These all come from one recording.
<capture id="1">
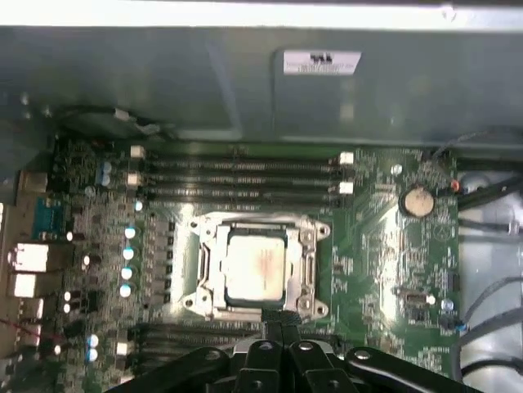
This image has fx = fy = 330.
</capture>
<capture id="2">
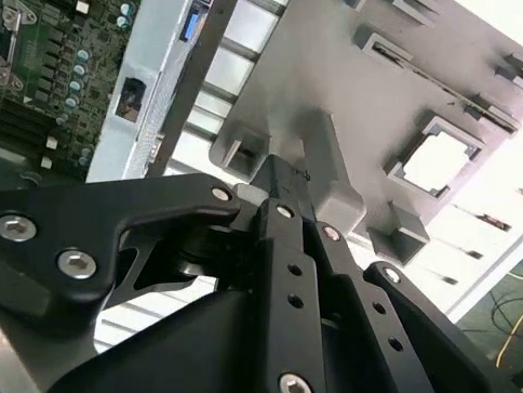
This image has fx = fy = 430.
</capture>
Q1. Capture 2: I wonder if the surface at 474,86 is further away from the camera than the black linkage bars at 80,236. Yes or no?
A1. Yes.

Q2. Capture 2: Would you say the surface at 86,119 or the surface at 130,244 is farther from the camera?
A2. The surface at 86,119.

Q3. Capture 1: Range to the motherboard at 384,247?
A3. Approx. 23.3 centimeters.

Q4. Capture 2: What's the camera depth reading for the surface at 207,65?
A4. Approx. 33.1 centimeters.

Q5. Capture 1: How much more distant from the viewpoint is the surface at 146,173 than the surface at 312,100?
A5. Approx. 6.7 centimeters.

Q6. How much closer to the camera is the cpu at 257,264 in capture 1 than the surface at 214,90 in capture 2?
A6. 13.2 centimeters.

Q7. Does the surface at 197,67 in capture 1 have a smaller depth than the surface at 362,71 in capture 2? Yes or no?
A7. Yes.

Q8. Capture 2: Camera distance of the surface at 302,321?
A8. Approx. 8.1 centimeters.

